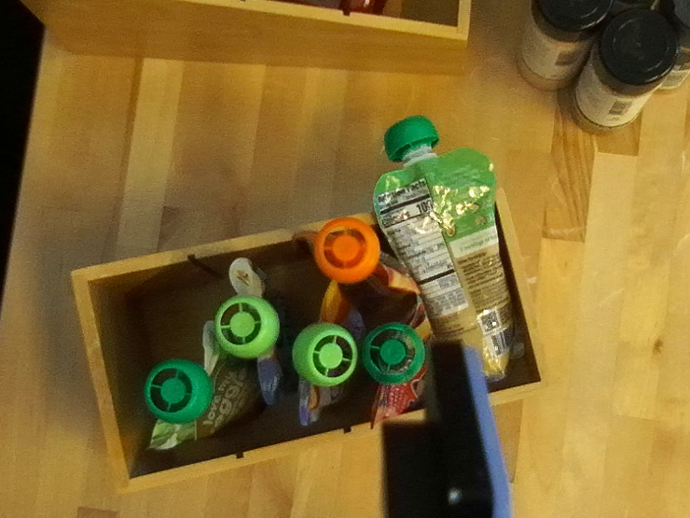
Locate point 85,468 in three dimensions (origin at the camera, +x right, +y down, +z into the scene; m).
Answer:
(-0.172, 0.139, 0.641)

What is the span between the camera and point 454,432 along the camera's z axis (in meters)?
0.121

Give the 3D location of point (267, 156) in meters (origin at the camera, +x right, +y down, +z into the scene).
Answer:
(-0.052, -0.068, 0.665)

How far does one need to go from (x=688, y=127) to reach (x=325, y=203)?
0.799ft

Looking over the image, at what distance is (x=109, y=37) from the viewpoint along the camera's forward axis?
2.126 feet

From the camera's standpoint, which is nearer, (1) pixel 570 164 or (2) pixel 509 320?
(2) pixel 509 320

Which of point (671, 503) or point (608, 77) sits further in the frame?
point (671, 503)

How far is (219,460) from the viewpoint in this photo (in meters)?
0.570

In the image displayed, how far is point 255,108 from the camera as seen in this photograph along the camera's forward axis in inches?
26.39

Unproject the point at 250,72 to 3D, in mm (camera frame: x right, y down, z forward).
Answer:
(-64, -126, 674)

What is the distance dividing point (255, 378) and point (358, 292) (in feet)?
0.290

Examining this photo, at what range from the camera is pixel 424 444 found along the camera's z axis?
0.131 m

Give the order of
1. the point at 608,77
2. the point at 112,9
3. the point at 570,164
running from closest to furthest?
the point at 608,77 < the point at 112,9 < the point at 570,164

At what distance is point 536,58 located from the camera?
62.0 centimetres

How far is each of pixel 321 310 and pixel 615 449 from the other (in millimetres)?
209

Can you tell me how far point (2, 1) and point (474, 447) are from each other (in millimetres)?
928

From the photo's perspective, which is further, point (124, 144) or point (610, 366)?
point (124, 144)

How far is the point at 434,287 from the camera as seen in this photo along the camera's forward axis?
22.90 inches

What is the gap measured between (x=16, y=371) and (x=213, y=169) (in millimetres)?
189

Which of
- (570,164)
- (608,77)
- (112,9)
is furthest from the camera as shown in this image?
(570,164)

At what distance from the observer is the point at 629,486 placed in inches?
24.20

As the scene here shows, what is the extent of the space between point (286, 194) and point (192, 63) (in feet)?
0.368

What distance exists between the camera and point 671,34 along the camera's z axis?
547 mm
